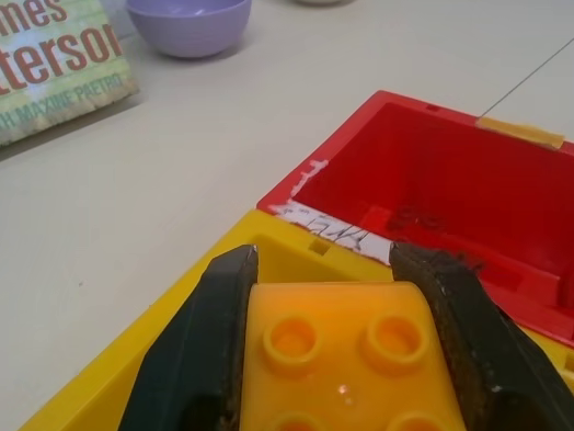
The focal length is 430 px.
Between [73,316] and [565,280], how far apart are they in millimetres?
261

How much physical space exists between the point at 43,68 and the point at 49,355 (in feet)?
0.772

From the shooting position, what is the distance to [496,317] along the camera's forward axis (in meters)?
0.069

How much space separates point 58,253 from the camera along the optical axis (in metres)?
0.265

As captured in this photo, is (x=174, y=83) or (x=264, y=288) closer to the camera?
(x=264, y=288)

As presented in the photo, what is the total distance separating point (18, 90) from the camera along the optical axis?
33.0 centimetres

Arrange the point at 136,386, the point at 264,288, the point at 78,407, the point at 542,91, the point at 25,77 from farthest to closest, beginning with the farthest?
the point at 542,91, the point at 25,77, the point at 78,407, the point at 264,288, the point at 136,386

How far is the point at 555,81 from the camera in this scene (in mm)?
424

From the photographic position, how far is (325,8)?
1.927 ft

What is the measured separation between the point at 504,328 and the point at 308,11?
58.7 cm

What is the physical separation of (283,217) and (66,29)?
0.295 metres

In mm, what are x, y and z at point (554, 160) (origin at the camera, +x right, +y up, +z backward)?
(123, 25, -195)

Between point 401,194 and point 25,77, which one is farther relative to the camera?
point 25,77

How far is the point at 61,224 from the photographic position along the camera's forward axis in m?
0.285

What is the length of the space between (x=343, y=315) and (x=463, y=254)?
7.21 inches

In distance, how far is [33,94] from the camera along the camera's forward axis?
0.336 metres

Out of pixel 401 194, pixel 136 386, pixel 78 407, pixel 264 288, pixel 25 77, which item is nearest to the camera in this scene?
pixel 136 386

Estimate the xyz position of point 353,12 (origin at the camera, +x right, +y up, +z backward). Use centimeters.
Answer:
(8.9, 27.1, -57.6)

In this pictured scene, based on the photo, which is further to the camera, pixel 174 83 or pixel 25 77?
pixel 174 83

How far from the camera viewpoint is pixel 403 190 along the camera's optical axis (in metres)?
0.254

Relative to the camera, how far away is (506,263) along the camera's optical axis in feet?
0.773

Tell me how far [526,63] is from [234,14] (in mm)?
310

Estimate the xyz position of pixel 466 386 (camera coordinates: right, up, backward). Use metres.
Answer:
(0.027, -0.026, -0.065)
